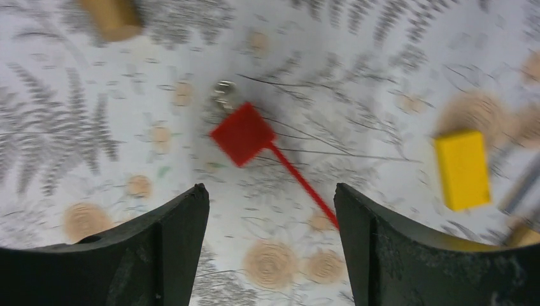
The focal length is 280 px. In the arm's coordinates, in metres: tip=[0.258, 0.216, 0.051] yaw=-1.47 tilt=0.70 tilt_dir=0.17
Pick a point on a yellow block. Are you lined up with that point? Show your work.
Yellow block: at (460, 151)
Spot straight below the gripper: (276, 170)
Offset right in the picture ≈ 0.119 m
Offset up in the picture ≈ 0.015 m
Picture right, in the arm's axes = (cos(yaw), sin(yaw)) = (cos(-1.47), sin(-1.47)) = (0.101, -0.995)
Picture up, in the arm's axes = (-sin(yaw), cos(yaw)) = (0.995, 0.101)
Move = offset right × picture right + offset up × picture up = 0.119 × (0.101, -0.995) + 0.015 × (0.995, 0.101) = (0.027, -0.117) m
Goal = tip + move = (0.258, 0.216) + (0.027, -0.117) = (0.285, 0.099) m
Distance to move = √(0.027² + (-0.117)²) = 0.120 m
Lined up (within 0.02 m)? 0.120 ≥ 0.02, so no
